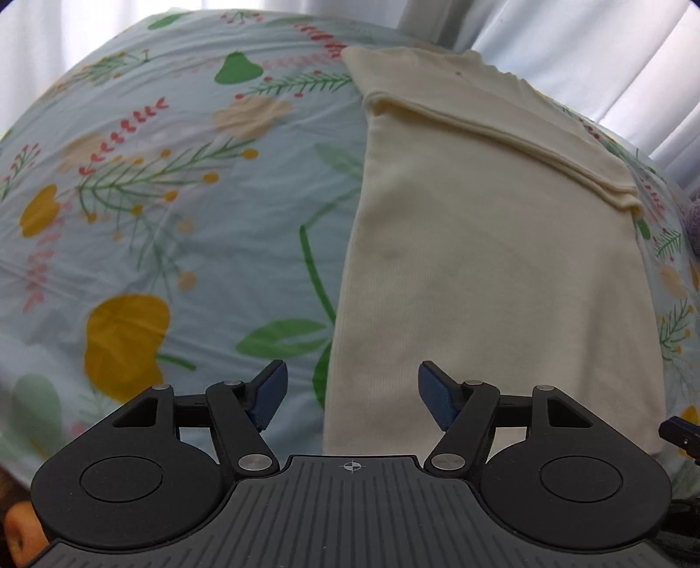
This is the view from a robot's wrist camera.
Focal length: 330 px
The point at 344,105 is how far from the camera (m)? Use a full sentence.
The distance from the camera to the point at 344,105 is 0.307 metres.

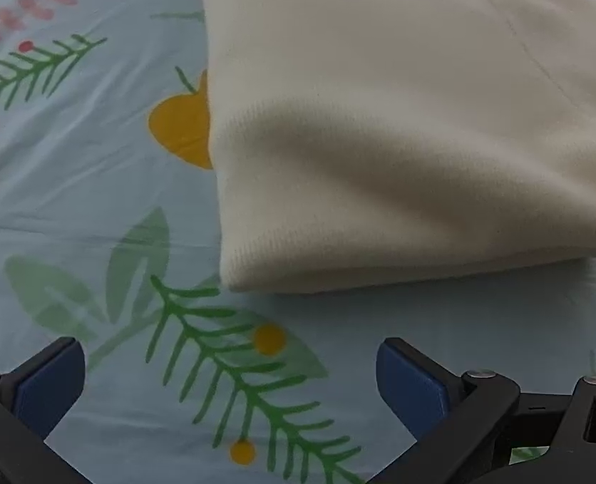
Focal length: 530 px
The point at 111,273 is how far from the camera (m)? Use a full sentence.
The distance from the camera to the point at 111,273 is 0.222 metres.

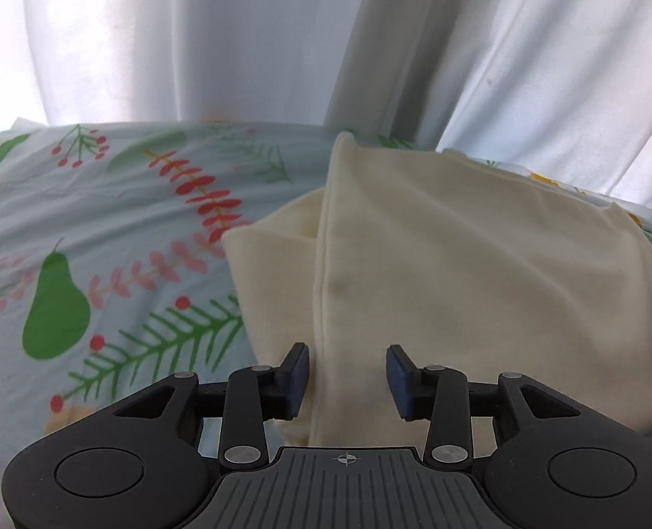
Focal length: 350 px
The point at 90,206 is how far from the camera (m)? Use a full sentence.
The distance from the camera to the point at 90,206 is 0.237 metres.

